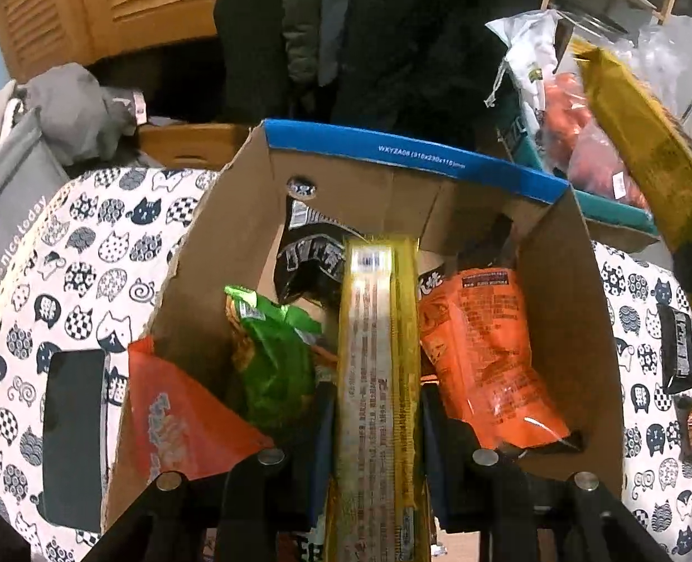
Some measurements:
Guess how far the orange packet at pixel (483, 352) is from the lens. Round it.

0.17 metres.

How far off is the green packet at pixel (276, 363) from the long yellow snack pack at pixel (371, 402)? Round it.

0.09 metres.

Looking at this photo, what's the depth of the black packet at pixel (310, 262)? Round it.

0.23 metres.

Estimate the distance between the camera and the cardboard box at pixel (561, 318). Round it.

0.19 metres.

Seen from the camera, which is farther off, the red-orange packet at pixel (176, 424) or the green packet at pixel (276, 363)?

The green packet.

